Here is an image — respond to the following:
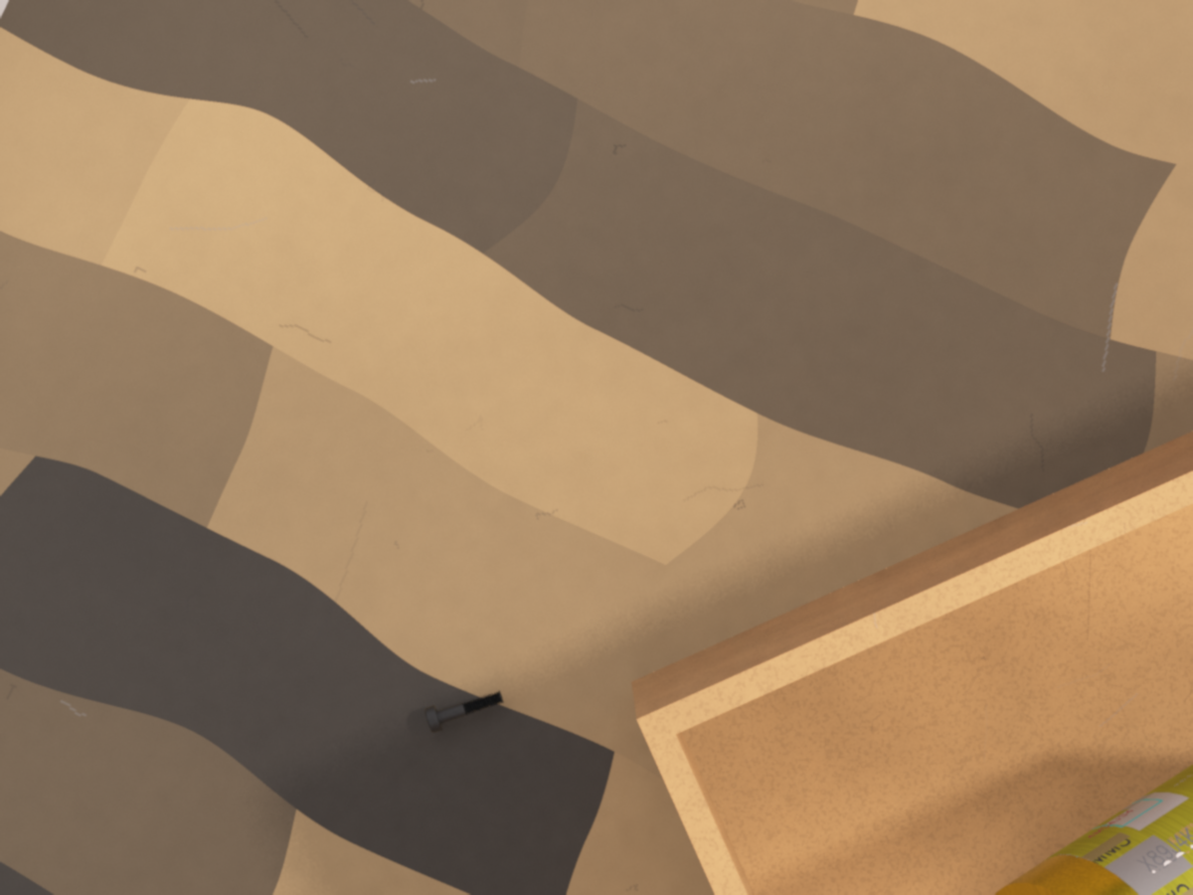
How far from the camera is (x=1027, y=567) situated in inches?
31.14

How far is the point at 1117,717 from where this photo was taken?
90.8cm

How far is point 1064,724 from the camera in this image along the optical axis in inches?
35.75

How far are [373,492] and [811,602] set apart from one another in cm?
13.0

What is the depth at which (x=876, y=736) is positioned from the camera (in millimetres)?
908

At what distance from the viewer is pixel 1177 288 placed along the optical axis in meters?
0.911

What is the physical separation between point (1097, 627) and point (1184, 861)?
0.130 metres

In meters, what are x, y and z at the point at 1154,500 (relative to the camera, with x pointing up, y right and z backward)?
(-0.013, 0.140, -0.791)

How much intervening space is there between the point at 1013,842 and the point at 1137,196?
18.9 centimetres

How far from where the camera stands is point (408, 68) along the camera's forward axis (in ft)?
2.987

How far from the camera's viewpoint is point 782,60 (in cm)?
91.1

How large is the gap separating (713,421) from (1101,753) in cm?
14.7

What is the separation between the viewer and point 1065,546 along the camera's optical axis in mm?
791

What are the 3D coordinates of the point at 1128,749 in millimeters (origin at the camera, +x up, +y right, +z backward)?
(-87, 153, -908)
